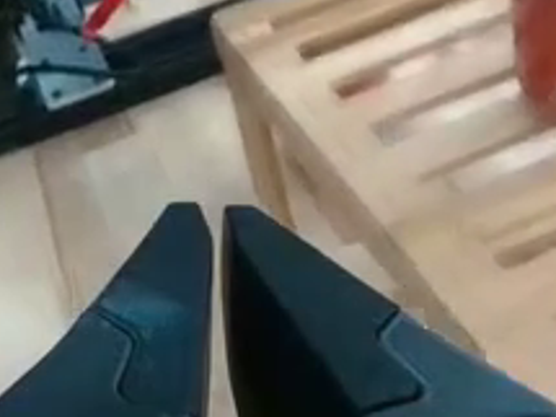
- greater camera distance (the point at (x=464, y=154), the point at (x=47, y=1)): point at (x=47, y=1)
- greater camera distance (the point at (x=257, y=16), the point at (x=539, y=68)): point at (x=257, y=16)
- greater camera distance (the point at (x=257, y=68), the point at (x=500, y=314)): point at (x=257, y=68)
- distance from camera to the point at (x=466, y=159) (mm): 228
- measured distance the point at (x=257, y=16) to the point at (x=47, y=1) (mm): 403
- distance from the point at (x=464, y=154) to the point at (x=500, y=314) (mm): 53
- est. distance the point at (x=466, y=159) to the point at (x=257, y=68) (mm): 84
